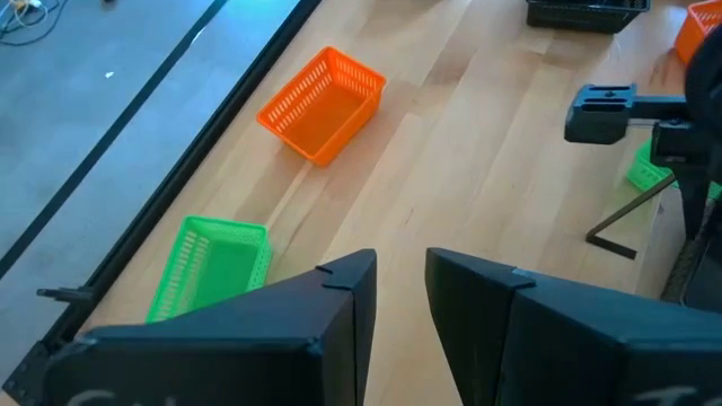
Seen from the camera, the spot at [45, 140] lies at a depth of 175 centimetres.
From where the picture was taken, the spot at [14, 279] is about 150 centimetres away.
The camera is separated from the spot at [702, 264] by 25 centimetres.
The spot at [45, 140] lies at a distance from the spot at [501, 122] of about 214 centimetres.
